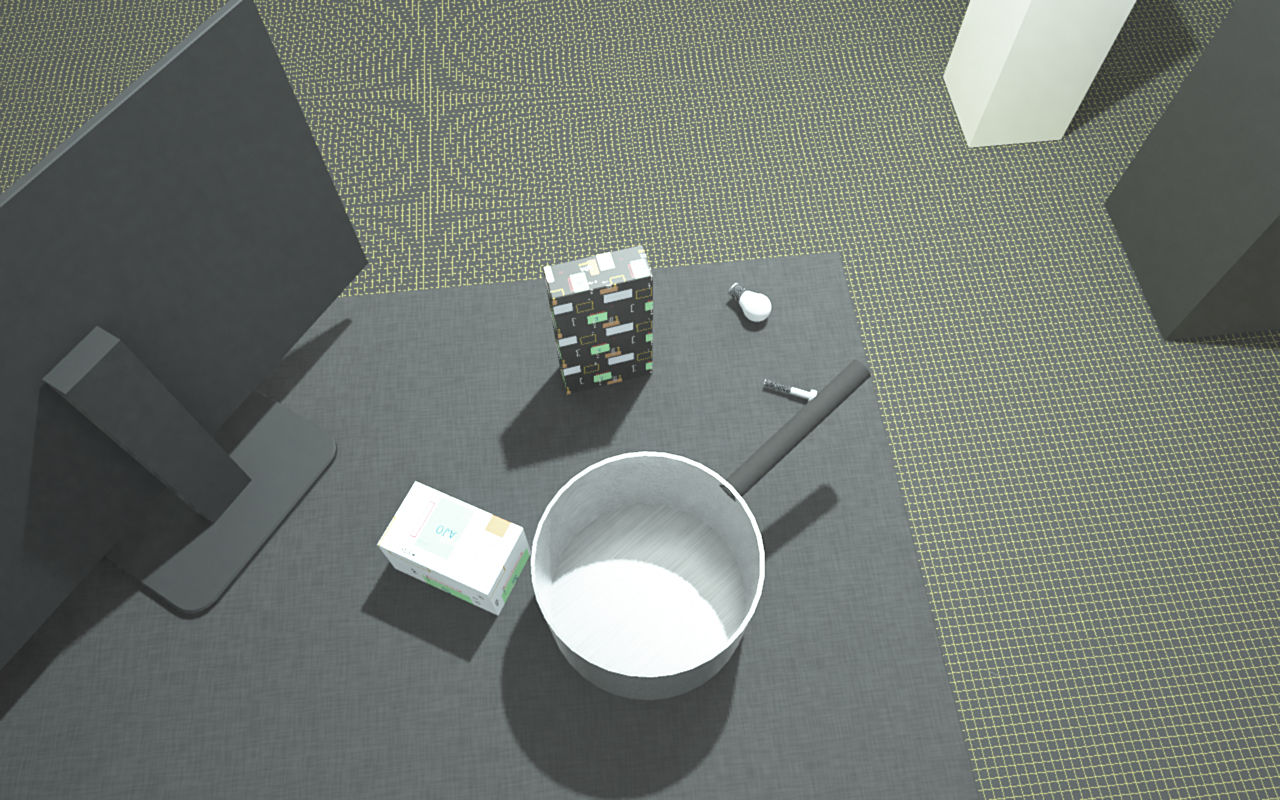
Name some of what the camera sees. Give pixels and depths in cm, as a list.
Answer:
- box [456, 547]: 85.5 cm
- bulb [751, 303]: 102.9 cm

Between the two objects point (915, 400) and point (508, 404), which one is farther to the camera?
point (915, 400)

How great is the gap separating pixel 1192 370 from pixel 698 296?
138.7cm

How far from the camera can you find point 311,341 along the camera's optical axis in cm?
104.4

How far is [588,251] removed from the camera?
2.10 m

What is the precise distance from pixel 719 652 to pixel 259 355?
52.5 centimetres

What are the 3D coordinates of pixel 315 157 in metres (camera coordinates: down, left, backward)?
(-0.221, 0.296, -0.854)

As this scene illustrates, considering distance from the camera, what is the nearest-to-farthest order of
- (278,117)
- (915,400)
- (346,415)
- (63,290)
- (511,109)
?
(63,290), (278,117), (346,415), (915,400), (511,109)

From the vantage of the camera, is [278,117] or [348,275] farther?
[348,275]

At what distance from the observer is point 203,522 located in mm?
933

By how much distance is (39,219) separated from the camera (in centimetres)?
64.0

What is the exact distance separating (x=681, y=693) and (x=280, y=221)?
1.854ft

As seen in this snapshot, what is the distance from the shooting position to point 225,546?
0.92 meters

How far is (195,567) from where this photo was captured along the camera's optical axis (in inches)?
35.88

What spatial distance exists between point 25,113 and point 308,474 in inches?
76.97

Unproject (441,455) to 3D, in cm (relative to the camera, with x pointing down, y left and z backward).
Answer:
(5.8, 20.7, -97.7)

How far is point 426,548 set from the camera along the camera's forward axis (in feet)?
2.80

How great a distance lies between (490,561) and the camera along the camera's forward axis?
2.783 ft
